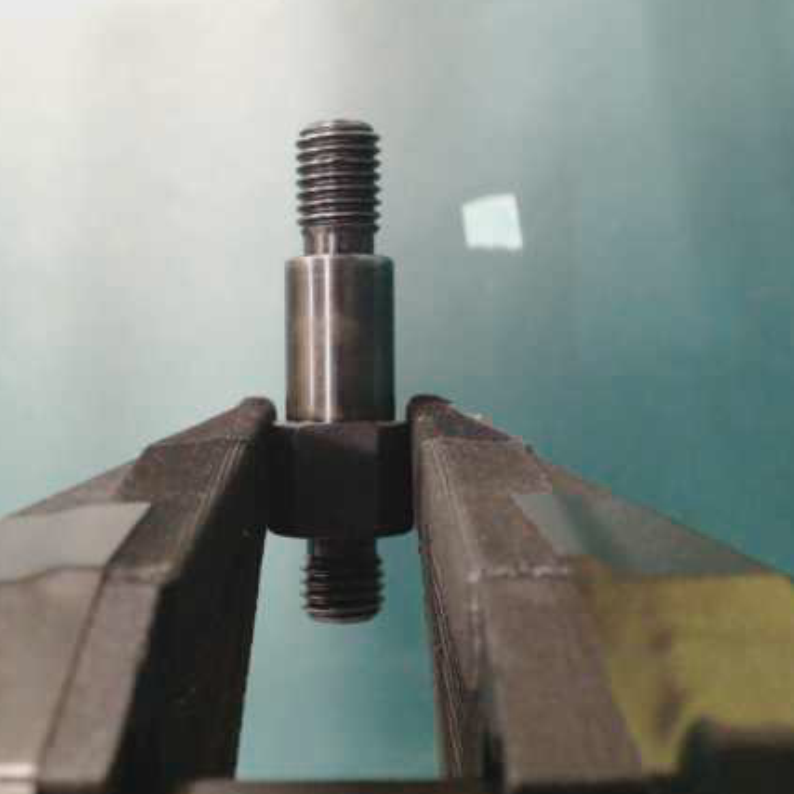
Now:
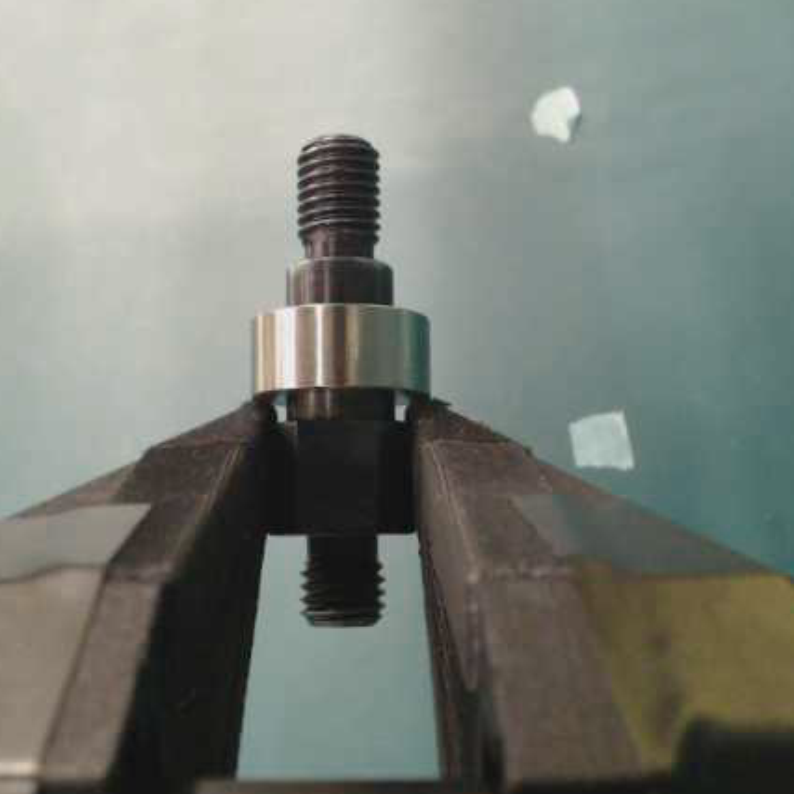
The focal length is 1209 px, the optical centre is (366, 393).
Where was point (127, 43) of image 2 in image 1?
out of view
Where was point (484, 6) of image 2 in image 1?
out of view
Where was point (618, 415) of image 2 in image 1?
[510, 201]
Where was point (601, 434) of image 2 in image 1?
[494, 218]
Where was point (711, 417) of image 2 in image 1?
[597, 202]
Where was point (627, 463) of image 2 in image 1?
[517, 246]
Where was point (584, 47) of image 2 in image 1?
out of view
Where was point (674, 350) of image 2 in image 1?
[566, 140]
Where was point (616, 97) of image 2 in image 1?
out of view
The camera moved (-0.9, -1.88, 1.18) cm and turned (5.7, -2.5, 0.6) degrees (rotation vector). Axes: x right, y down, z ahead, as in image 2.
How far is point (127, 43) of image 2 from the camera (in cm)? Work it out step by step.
In image 1: out of view, so can't triangulate
Depth ~ 30.5 cm
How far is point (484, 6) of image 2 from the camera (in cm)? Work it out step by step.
In image 1: out of view, so can't triangulate
Depth ~ 28.1 cm
